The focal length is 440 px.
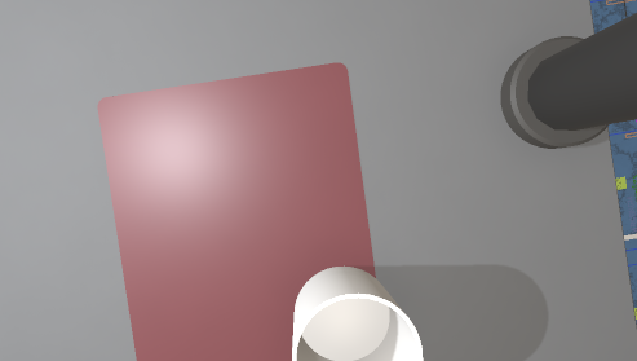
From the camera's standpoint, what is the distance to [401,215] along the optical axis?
38.6 cm

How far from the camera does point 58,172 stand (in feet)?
1.225

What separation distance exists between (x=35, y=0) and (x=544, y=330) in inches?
20.94

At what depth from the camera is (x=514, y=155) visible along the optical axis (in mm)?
391

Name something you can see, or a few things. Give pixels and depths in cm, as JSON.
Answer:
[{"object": "mug", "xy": [350, 350], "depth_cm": 37.8}]

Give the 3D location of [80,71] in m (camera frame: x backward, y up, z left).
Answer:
(-0.375, 0.095, 0.210)

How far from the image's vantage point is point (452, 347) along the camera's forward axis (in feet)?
1.269

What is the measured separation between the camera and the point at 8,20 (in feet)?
1.224

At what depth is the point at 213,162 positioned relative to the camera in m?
0.379

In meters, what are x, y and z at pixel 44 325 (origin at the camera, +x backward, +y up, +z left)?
(-0.371, -0.131, 0.247)

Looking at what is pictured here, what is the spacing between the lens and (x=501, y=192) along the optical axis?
390 mm

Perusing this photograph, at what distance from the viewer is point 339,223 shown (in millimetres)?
383
